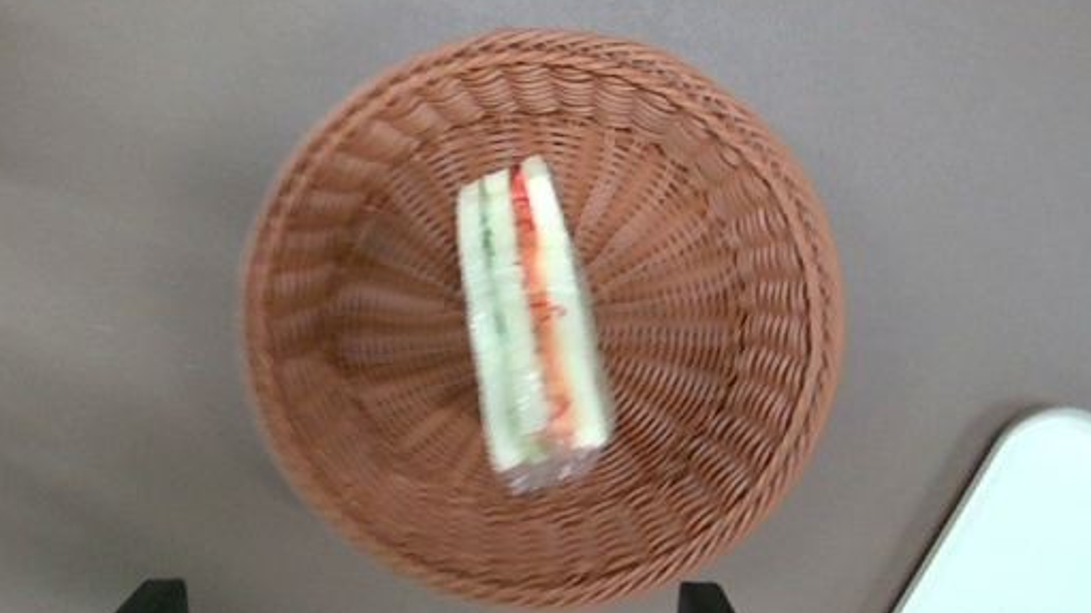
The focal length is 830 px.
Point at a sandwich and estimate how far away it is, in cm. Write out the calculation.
Position in the image: (534, 327)
Opposite edges: (468, 336), (589, 310)
Size in the image = sqrt((589 - 468)^2 + (336 - 310)^2) = 124 px
True size ≈ 5.4 cm
Distance from the camera = focal length * true size / size in the image = 830 * 5.4 / 124 = 36.1 cm
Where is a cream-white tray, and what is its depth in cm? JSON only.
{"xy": [1051, 596], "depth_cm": 48.4}
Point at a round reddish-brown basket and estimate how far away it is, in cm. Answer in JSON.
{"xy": [752, 445], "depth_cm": 42.5}
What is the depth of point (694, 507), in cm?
43.6
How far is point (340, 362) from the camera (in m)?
0.455
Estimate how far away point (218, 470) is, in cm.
49.2
